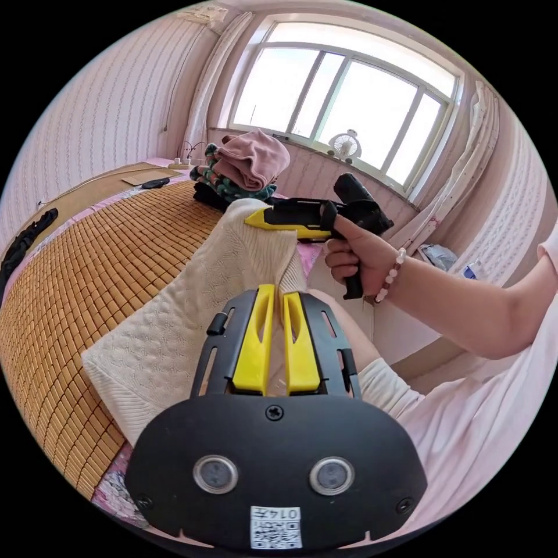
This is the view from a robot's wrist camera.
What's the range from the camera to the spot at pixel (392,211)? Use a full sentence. Seen from the camera, the spot at pixel (392,211) lies at a depth of 128.4 cm.
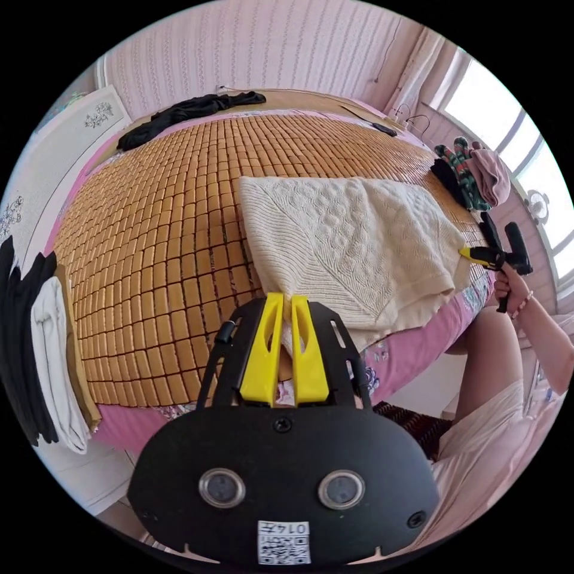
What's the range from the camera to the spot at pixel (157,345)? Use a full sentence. Seen from the camera, the spot at pixel (157,345) lies at a depth of 19.7 cm.
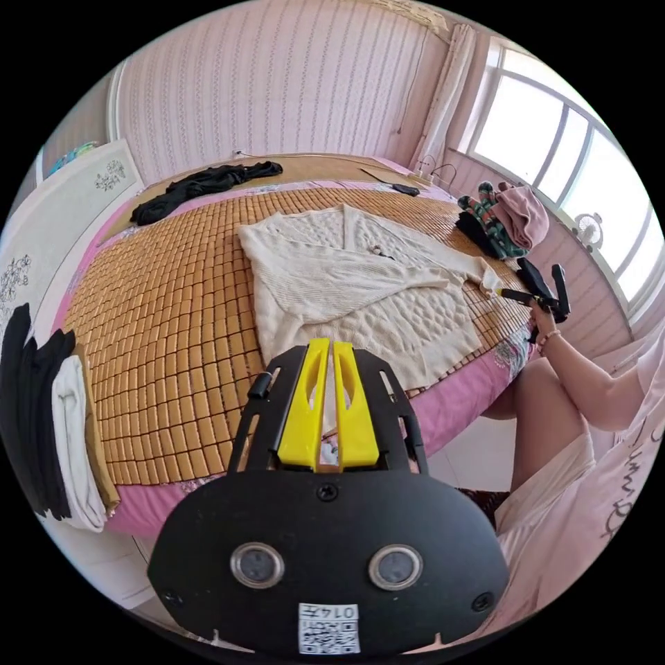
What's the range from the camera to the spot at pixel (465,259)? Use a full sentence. Seen from the camera, the spot at pixel (465,259) lies at a depth of 58.8 cm.
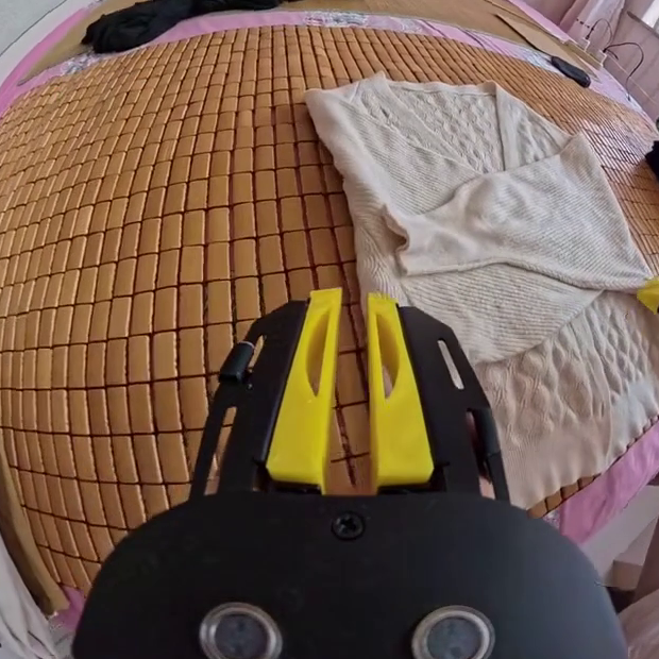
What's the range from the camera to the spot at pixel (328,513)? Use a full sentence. Seen from the camera, the spot at pixel (328,513) lies at a depth of 5.3 cm.
